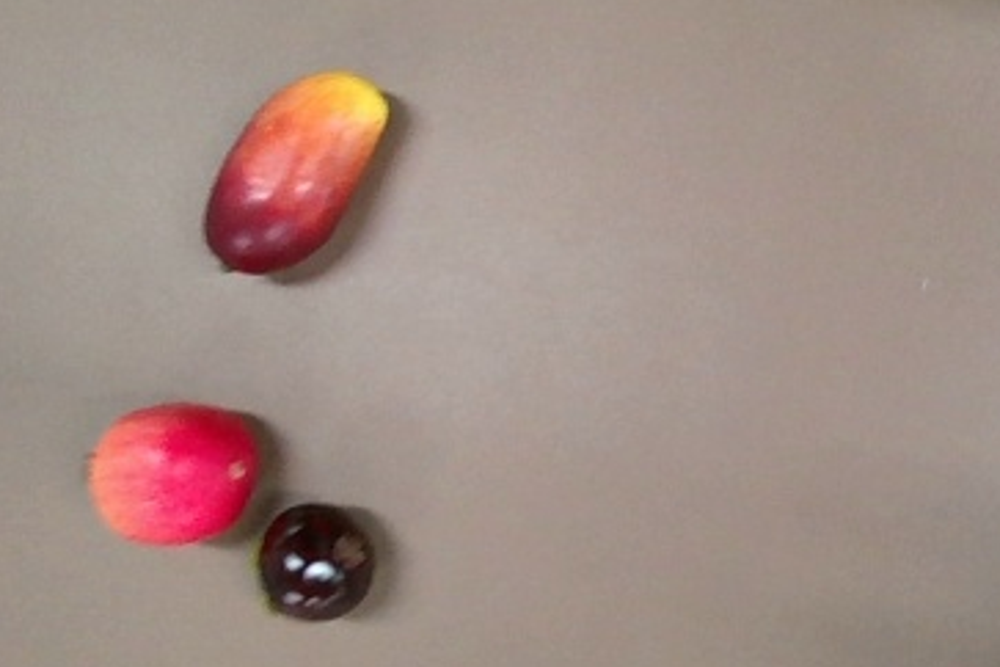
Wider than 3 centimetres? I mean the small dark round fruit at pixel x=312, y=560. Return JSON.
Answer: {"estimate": true}
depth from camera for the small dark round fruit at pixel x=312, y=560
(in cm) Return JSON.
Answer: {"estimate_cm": 53.5}
